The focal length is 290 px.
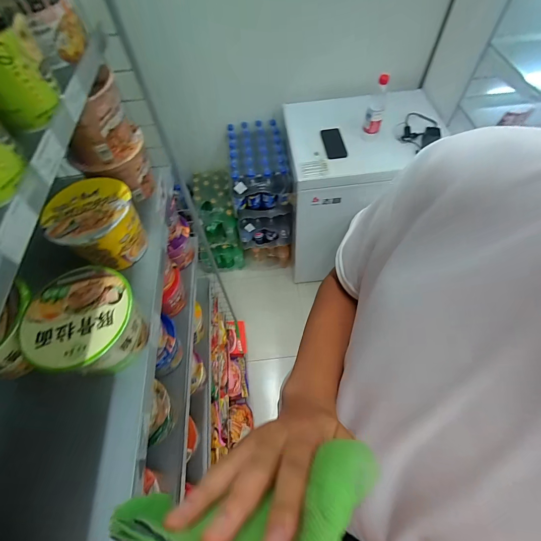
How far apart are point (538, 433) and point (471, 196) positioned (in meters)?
0.14

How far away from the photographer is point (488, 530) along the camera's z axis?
177mm

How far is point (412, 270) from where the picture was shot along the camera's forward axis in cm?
23.7

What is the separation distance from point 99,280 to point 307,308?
155.1 centimetres

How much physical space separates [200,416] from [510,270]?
2.783 ft

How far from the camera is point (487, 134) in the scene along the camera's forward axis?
22.2 centimetres

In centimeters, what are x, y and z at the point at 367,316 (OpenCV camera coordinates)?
(9.4, 4.5, 28.4)

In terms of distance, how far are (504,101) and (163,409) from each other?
1.60m

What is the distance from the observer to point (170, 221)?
0.68 metres

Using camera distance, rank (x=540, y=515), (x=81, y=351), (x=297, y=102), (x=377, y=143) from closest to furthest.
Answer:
1. (x=540, y=515)
2. (x=81, y=351)
3. (x=377, y=143)
4. (x=297, y=102)

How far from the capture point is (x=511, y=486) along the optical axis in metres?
0.17

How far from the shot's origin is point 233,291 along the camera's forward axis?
71.82 inches

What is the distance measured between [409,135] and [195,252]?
0.92 meters

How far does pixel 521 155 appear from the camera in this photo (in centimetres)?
19.1

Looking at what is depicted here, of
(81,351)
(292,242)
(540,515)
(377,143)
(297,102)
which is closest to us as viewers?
(540,515)

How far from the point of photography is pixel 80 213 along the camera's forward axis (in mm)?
454

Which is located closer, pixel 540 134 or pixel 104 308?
pixel 540 134

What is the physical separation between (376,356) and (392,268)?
0.08m

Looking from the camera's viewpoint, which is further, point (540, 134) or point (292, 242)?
point (292, 242)

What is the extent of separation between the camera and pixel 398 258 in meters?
0.25

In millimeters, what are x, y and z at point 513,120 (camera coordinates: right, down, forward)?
(766, -475, 929)

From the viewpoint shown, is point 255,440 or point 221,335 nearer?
point 255,440

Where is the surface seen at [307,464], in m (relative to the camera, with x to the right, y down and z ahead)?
(0.024, 0.124, 0.188)
